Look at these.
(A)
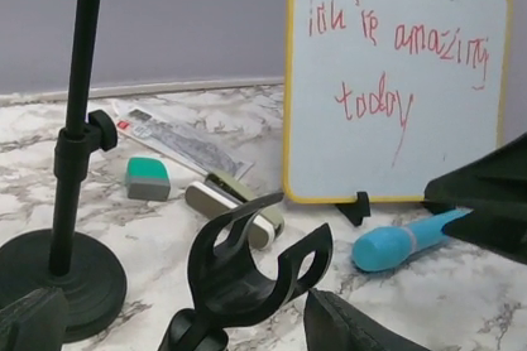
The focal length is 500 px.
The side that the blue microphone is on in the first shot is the right.
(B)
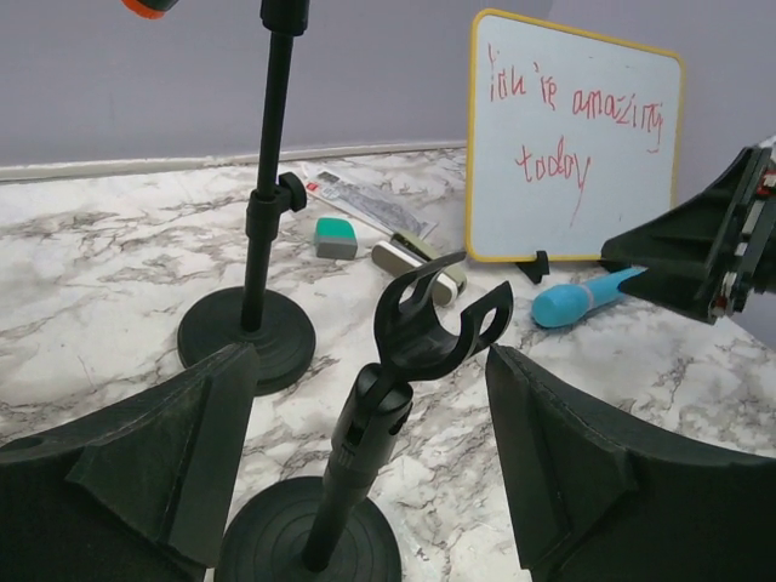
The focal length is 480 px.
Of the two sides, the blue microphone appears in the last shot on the right.
